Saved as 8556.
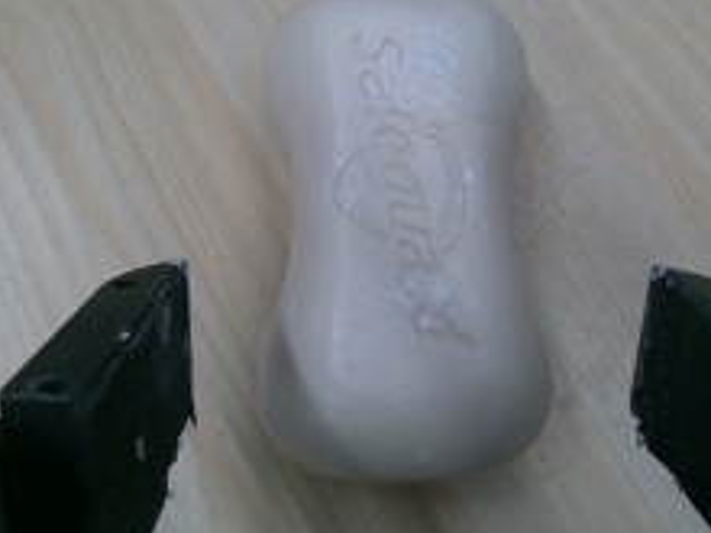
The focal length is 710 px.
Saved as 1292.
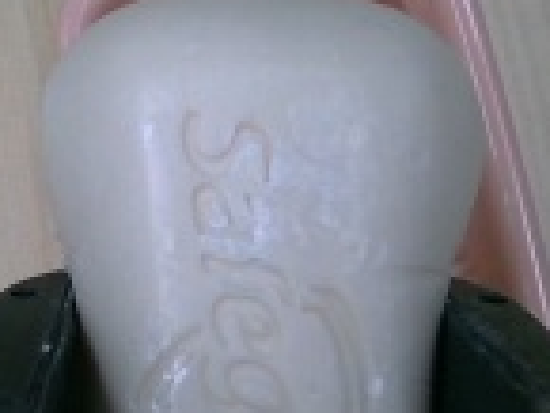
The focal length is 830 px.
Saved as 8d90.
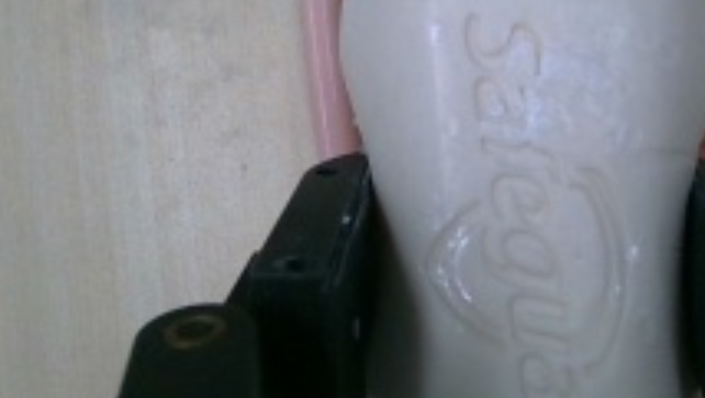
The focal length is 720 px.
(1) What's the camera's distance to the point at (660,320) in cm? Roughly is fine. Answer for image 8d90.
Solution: around 7 centimeters
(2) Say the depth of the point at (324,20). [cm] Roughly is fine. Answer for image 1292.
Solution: around 8 centimeters
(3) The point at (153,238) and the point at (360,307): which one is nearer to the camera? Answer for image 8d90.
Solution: the point at (360,307)
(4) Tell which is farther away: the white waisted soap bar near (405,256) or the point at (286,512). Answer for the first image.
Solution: the point at (286,512)
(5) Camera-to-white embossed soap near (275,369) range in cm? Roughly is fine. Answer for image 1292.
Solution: around 7 centimeters
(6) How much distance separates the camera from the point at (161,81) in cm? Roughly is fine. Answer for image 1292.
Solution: around 8 centimeters
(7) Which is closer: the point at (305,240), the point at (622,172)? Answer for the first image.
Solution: the point at (305,240)
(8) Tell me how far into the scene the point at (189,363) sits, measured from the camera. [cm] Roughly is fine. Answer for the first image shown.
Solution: around 10 centimeters
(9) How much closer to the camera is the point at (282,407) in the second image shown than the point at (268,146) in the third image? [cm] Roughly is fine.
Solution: 10 centimeters
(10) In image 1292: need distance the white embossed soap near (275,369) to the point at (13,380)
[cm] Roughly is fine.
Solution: around 2 centimeters
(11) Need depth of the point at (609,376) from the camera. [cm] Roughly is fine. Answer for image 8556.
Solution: around 15 centimeters
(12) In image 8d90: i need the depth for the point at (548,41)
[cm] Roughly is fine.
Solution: around 7 centimeters
